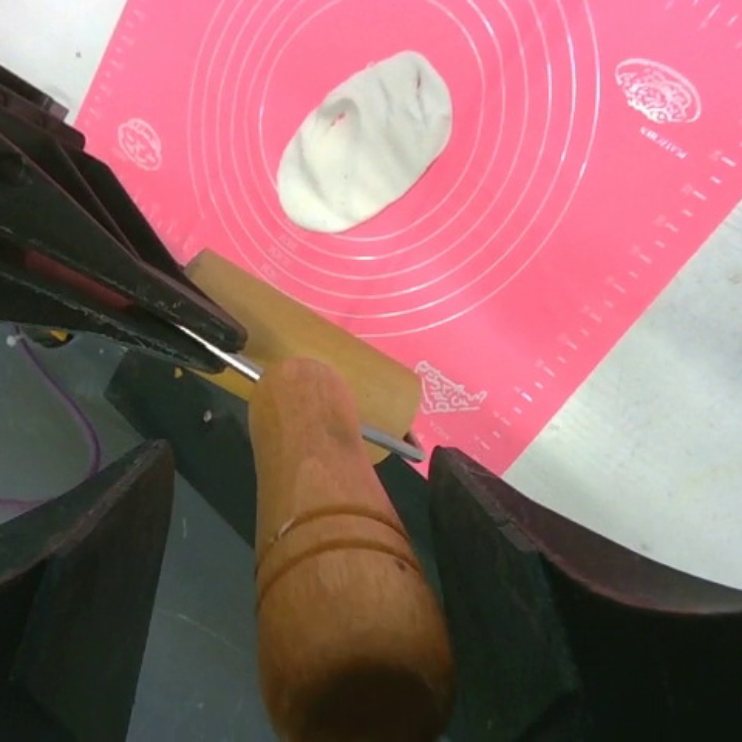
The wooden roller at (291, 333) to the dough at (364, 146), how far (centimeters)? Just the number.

22.3

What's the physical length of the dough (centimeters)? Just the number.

12.2

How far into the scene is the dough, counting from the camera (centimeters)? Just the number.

40.7

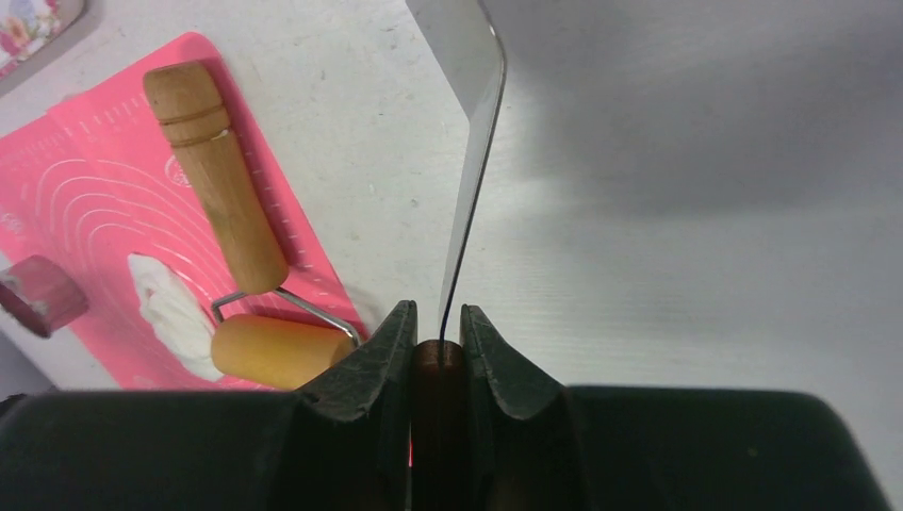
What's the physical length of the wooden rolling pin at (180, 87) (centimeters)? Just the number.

11.5

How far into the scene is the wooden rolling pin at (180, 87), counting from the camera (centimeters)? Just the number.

19.2

